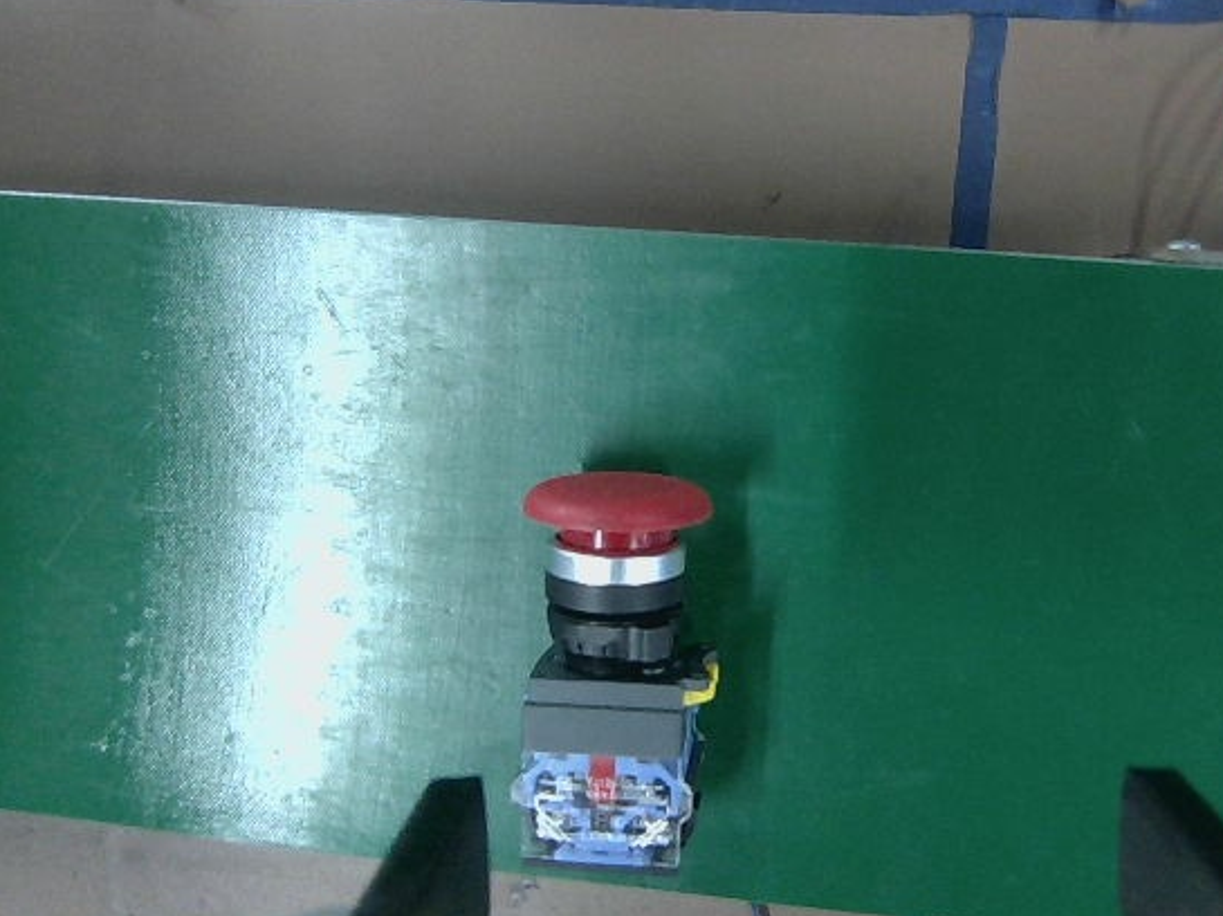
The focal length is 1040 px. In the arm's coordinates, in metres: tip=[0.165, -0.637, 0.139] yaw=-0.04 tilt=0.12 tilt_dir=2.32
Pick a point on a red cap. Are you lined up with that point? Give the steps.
Red cap: at (598, 510)
Where the gripper would land: (803, 667)
Gap right in the image ≈ -0.040 m
Gap up in the image ≈ 0.038 m
Image right, in the arm's axes = (cos(yaw), sin(yaw)) = (cos(-0.04), sin(-0.04)) = (0.999, -0.040)
Image up, in the arm's axes = (-sin(yaw), cos(yaw)) = (0.040, 0.999)
Move = gap right * image right + gap up * image up = -0.040 * (0.999, -0.040) + 0.038 * (0.040, 0.999) = (-0.038, 0.040) m
New position = tip + move = (0.165, -0.637) + (-0.038, 0.040) = (0.127, -0.597) m
Length of the move = sqrt((-0.038)^2 + 0.040^2) = 0.055 m
Lined up (within 0.02 m)? 0.055 >= 0.02, so no
